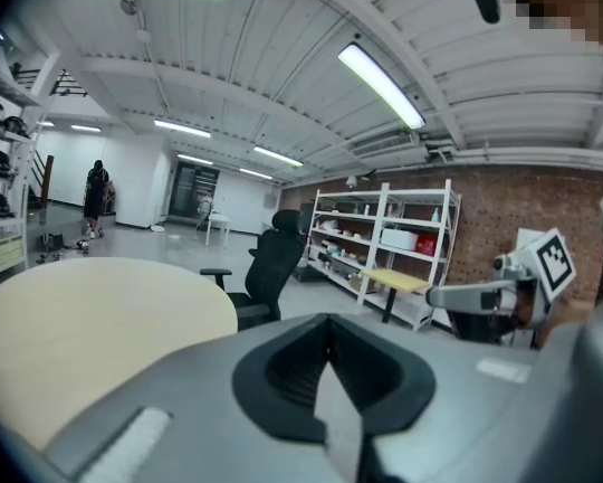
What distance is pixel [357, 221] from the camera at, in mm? 3271 mm
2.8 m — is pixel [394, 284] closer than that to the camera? Yes
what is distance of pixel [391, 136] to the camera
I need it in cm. 189.6 cm
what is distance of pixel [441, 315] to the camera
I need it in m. 1.716 m
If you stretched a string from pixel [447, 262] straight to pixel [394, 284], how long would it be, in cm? 115.3 cm
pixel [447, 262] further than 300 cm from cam No
